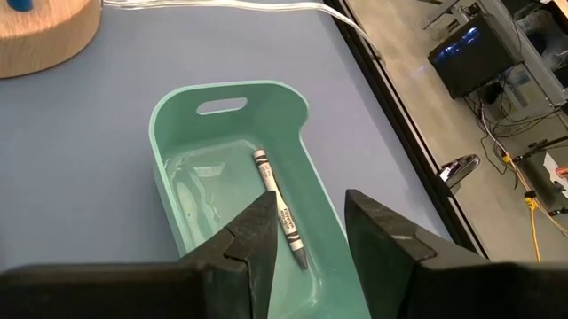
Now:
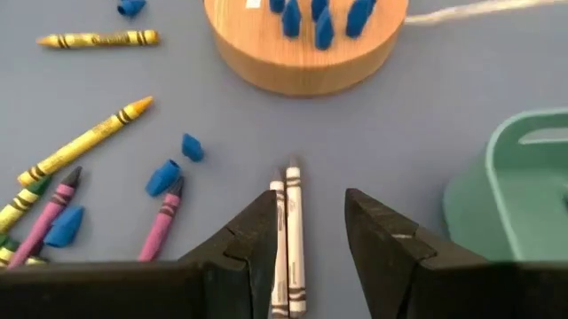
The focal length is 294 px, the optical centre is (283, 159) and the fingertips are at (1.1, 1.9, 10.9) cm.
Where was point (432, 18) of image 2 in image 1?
[133, 3]
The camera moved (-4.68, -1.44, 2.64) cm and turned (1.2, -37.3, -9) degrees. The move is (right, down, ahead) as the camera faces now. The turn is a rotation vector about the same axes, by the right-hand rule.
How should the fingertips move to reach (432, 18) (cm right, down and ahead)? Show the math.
Match in image 1: (133, 3)
Lens distortion: small
With the camera's turn undone = (133, 3) rotated by (-1.2, 37.3, 9) degrees = (359, 17)
Disparity in x = 359 - 432 = -73 px
Pixels from centre = 359 - 283 = 76 px
Depth = (focal length × move right - pixels from centre × move ahead) / disparity = (294 × (-4.68) - 76 × 2.64) / (-73) = (-1375.92 - 200.64) / (-73) = -1576.56 / (-73) = 21.6 cm
Right of the camera ≈ 11.1 cm
Down from the camera ≈ -10.5 cm
Offset = (right, down, depth) - fingertips = (11.1, -10.5, 21.6) - (1.1, 1.9, 10.9) = (10.0, -12.4, 10.7) cm
Between the fingers? no
